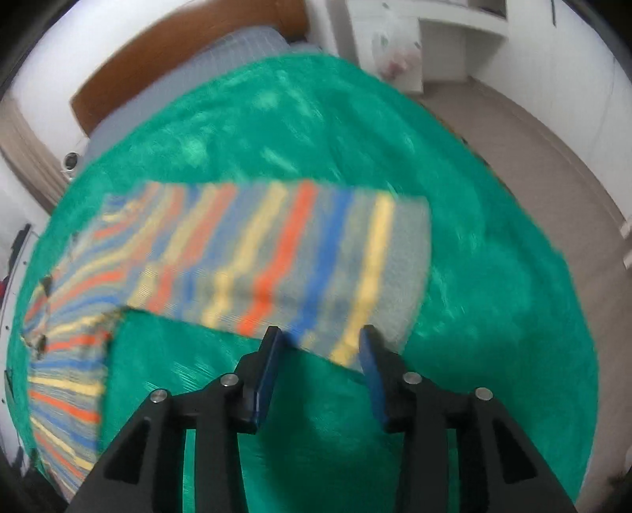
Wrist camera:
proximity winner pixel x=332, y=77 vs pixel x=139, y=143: pixel x=332, y=77
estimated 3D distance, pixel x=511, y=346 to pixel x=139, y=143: 30.8 in
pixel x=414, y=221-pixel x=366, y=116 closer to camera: pixel x=414, y=221
